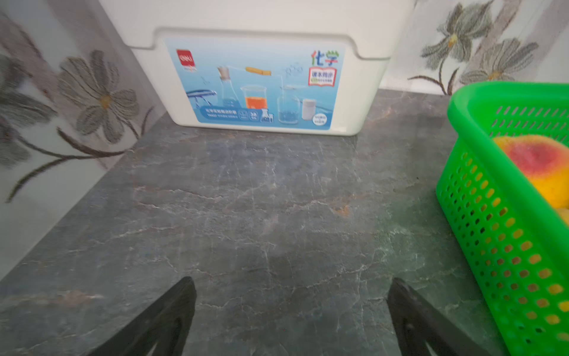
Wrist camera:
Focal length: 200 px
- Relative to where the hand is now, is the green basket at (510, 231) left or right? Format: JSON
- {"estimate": "right"}
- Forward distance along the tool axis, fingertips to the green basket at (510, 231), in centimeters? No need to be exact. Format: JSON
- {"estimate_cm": 4}
